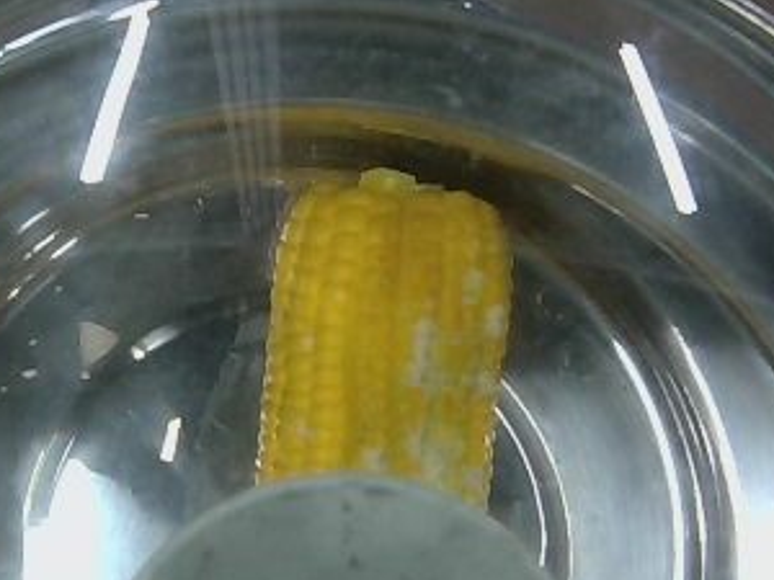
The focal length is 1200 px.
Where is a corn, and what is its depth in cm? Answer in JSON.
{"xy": [385, 331], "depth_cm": 23.9}
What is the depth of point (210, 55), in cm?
21.9
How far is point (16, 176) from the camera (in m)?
0.22
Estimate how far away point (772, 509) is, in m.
0.24
